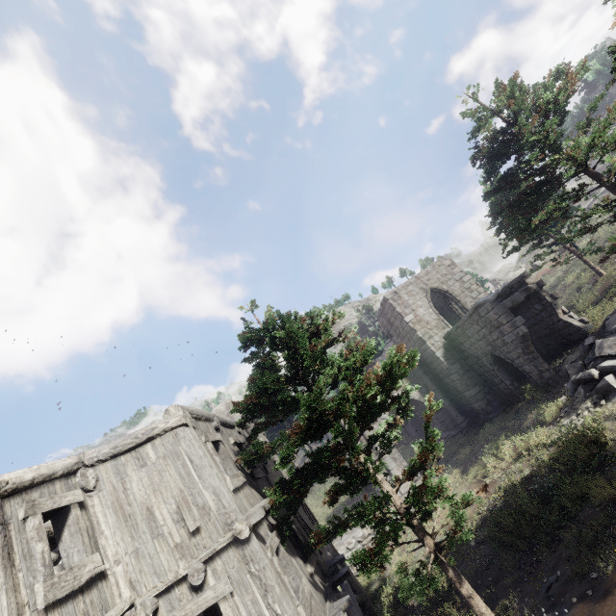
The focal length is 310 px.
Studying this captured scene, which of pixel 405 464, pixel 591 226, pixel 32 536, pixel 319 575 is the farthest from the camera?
pixel 405 464

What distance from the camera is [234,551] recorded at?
5.83 metres

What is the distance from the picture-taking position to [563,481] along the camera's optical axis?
8.98 m

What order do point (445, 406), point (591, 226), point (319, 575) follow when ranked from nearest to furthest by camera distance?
1. point (319, 575)
2. point (591, 226)
3. point (445, 406)

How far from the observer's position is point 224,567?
574 centimetres

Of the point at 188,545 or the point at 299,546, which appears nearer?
the point at 188,545

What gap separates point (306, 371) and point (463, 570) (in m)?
8.40

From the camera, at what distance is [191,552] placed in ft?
19.2

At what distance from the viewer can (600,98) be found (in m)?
11.5

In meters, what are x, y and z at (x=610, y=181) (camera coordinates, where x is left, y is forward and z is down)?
(-11.62, 11.83, -4.86)

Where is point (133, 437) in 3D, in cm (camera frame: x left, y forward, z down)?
(390, 688, 289)

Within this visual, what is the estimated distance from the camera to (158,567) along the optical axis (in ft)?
18.9

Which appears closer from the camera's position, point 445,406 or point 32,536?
point 32,536

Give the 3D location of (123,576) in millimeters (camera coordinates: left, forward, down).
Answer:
(3429, 5730, 4987)

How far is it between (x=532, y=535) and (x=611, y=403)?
4963 millimetres

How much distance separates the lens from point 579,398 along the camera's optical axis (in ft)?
37.7

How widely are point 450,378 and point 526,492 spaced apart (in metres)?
10.2

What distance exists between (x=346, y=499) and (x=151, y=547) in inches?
956

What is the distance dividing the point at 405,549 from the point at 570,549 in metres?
8.95

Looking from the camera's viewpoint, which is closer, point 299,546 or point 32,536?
point 32,536

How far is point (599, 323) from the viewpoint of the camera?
1431 centimetres

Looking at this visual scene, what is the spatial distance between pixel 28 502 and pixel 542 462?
45.4ft

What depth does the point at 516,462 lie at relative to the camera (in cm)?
1226
